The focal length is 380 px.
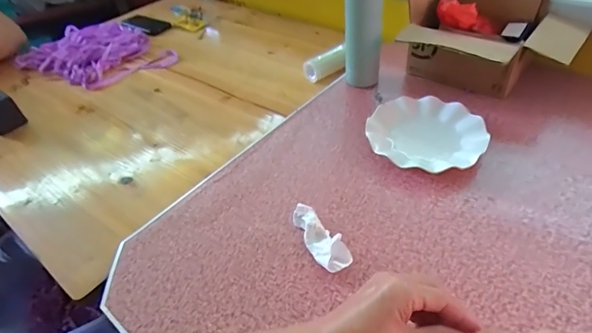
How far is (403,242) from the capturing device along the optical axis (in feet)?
1.595

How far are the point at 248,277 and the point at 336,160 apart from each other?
0.772ft

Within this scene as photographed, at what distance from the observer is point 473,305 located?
420mm

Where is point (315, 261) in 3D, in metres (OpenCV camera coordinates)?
(0.024, 0.119, 0.479)

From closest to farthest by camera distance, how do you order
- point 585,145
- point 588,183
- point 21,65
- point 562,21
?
point 588,183, point 585,145, point 562,21, point 21,65

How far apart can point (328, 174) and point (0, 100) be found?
65.8 centimetres

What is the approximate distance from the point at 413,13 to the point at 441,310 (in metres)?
0.564

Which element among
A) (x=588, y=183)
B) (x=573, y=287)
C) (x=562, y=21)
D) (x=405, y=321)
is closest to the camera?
(x=405, y=321)

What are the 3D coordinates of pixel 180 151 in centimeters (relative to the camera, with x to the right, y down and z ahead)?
(-21.3, -2.7, 70.1)

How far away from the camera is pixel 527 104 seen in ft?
2.168

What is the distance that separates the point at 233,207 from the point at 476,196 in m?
0.345

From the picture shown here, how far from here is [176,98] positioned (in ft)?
2.476

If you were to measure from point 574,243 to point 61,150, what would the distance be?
1.082m

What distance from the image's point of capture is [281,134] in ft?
2.165

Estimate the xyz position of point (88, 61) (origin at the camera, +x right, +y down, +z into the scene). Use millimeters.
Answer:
(-480, -243, 884)

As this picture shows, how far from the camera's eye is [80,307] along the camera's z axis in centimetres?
109.1

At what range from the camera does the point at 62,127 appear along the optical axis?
917 mm

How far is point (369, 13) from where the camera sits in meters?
0.651

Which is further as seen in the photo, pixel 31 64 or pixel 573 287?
pixel 31 64

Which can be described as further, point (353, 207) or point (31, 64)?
point (31, 64)

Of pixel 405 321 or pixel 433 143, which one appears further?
pixel 433 143

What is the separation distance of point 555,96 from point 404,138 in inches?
11.46

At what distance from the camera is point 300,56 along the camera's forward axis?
35.36 inches
